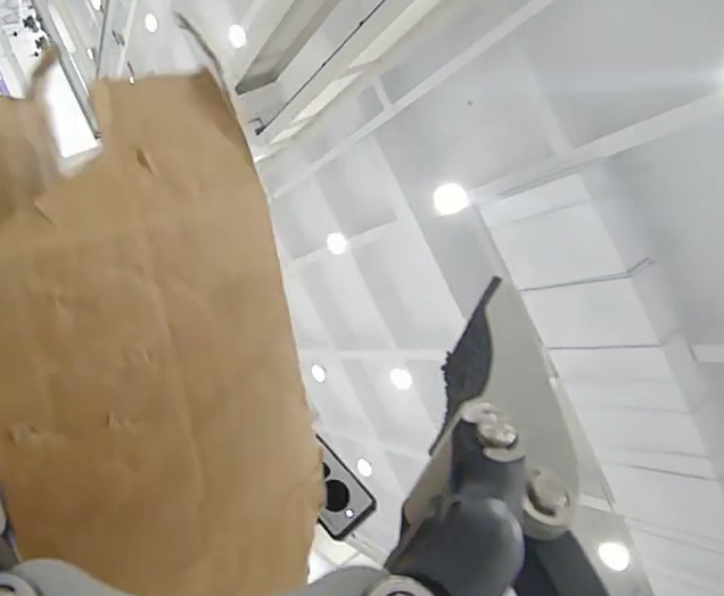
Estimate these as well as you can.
[INFO] the spot at pixel (545, 577) depth from viewpoint: 0.09m
[INFO] distance from camera to the spot at pixel (115, 47): 5.83m
[INFO] estimated depth of the spot at pixel (697, 398): 3.89m
[INFO] depth to the spot at pixel (359, 501): 0.34m
[INFO] point-to-point distance the spot at pixel (697, 398)–the spot at pixel (359, 501): 4.09m
